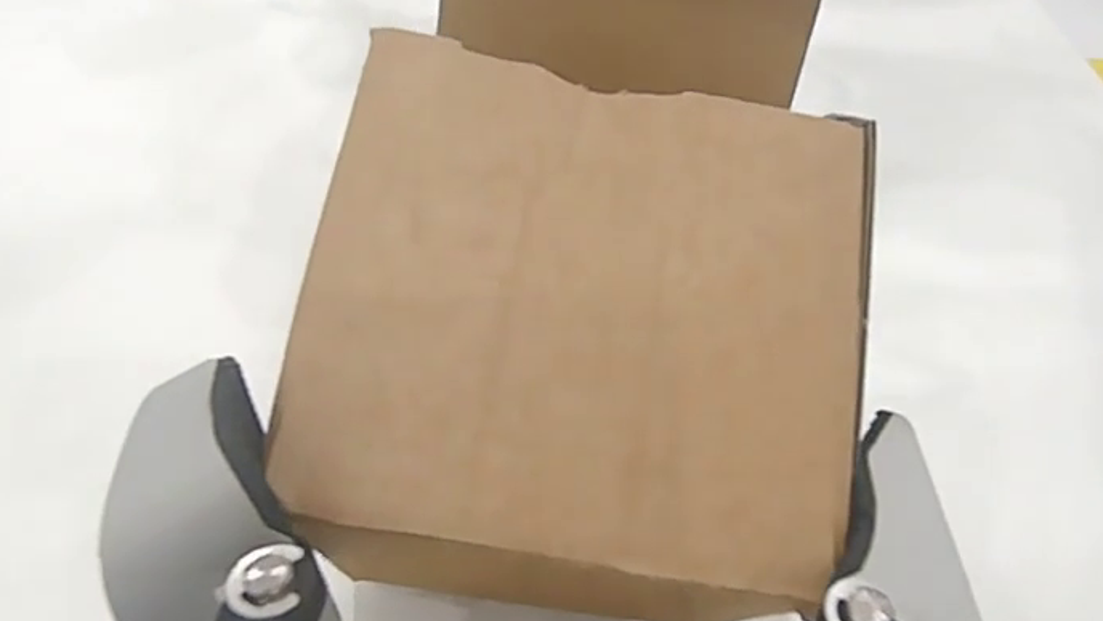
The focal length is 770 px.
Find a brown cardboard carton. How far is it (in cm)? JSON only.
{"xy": [571, 366], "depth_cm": 10.6}
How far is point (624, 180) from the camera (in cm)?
11.7
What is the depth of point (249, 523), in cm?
9.2
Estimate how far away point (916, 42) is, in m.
0.35
